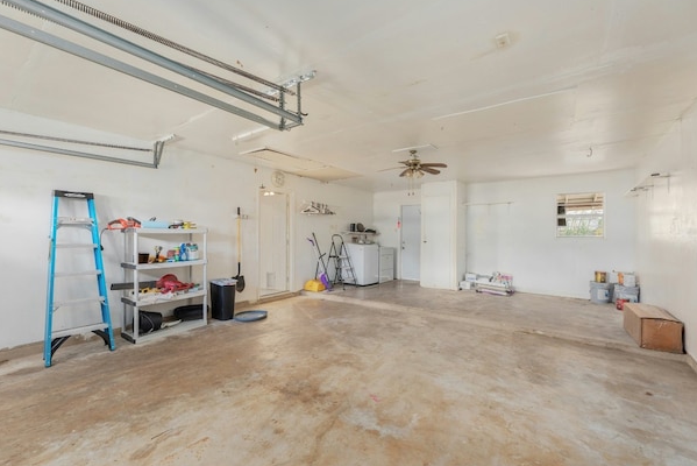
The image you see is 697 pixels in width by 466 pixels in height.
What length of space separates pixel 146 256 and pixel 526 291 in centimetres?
696

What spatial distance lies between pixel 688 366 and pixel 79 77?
6.03 metres

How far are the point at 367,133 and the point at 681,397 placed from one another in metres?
3.72

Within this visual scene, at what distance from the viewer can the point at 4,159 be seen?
3062mm

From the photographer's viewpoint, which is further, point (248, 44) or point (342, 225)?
point (342, 225)

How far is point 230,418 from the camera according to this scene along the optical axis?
2.10 metres

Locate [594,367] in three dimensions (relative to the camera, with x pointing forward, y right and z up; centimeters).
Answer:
(297, 238, -130)

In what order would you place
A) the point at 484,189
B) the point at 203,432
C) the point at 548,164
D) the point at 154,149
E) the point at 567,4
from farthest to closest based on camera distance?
the point at 484,189
the point at 548,164
the point at 154,149
the point at 203,432
the point at 567,4

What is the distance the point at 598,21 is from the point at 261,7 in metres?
1.96

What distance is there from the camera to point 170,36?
1930mm

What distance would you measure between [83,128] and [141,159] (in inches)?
25.8

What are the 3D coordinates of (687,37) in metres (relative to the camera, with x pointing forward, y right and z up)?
(1.93, 2.15, 1.24)

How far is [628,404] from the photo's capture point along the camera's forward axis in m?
2.32

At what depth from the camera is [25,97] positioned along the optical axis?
2.77 metres

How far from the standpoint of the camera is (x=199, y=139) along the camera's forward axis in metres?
3.97

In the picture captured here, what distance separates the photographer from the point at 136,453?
69.6 inches

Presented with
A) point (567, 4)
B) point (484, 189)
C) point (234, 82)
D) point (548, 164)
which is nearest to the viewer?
point (567, 4)

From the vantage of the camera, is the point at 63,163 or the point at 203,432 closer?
the point at 203,432

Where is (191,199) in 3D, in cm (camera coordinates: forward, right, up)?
(455, -237, 50)

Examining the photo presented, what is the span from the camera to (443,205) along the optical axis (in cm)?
680

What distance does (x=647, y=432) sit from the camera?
78.6 inches

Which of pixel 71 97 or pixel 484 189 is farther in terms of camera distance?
pixel 484 189

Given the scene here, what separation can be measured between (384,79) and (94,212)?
3453 mm
